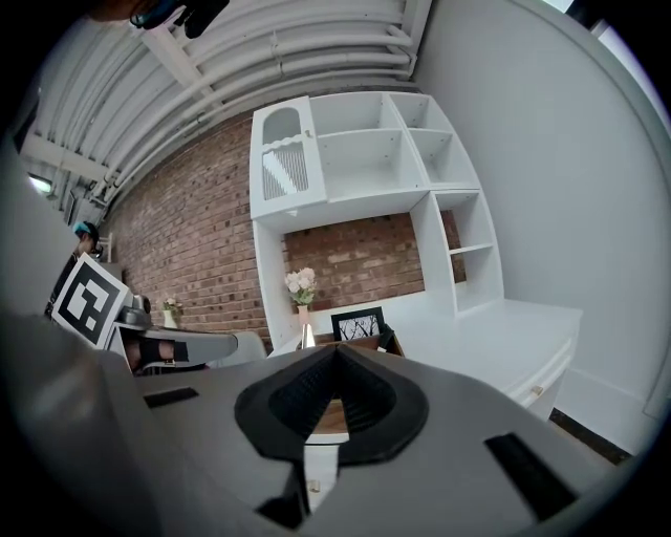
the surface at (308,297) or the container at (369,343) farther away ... surface at (308,297)
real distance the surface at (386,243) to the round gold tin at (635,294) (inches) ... not in frame
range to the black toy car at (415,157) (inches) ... no black toy car in this image
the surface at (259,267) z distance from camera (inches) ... 21.8
